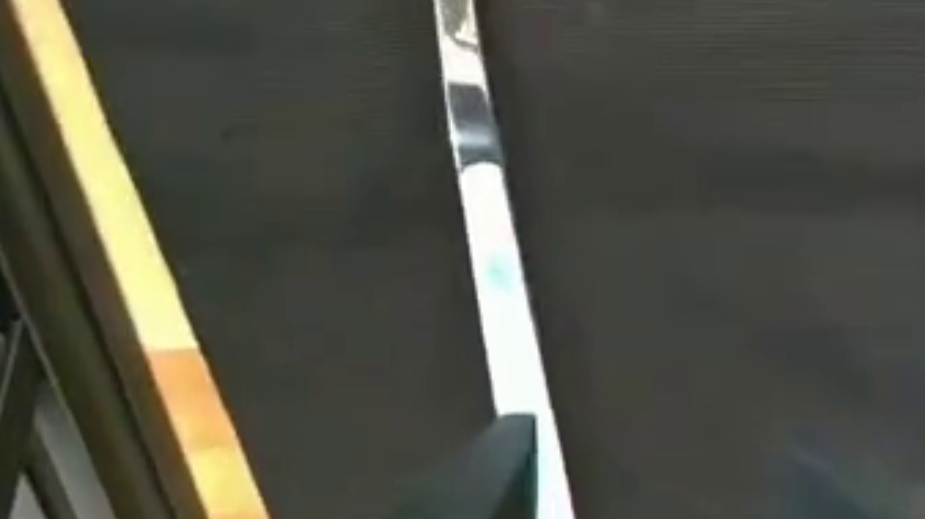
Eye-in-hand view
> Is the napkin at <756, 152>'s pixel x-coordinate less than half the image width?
no
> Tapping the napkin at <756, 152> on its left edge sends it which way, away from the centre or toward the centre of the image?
away from the centre
